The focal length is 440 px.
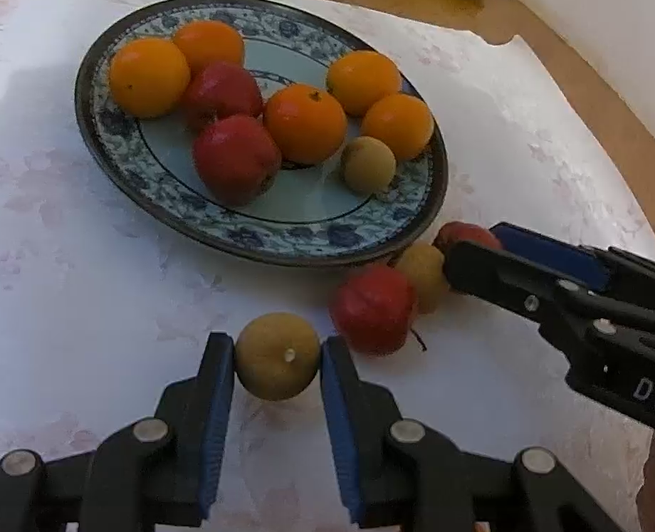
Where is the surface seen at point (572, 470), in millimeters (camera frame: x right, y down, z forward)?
(124, 101, 175)

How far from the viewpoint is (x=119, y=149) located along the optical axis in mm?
147

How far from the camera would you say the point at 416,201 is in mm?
192

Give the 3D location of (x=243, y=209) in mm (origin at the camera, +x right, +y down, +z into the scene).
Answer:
(-32, -21, 163)

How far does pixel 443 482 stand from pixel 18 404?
0.119 meters

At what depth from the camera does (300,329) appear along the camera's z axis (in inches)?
4.65

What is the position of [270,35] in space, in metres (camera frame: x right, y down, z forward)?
(-0.030, -0.133, 0.226)

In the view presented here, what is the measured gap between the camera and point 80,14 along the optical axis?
197 millimetres

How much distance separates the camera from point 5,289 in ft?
0.384

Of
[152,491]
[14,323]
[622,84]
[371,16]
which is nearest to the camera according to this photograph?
[152,491]

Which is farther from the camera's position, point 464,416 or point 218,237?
point 464,416

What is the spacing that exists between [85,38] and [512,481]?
0.260 meters

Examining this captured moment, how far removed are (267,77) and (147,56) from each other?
0.255ft

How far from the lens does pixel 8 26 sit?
17.0 cm

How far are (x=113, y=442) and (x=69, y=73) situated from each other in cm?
18.1

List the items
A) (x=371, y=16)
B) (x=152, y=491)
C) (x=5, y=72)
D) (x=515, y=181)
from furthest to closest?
(x=371, y=16)
(x=515, y=181)
(x=5, y=72)
(x=152, y=491)

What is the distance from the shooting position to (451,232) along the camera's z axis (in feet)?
0.580

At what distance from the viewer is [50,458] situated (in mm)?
102

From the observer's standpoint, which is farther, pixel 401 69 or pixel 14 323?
pixel 401 69

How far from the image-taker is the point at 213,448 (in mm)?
84

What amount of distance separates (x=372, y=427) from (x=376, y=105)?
5.93 inches

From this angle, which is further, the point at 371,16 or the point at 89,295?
the point at 371,16

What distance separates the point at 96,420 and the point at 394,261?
122mm
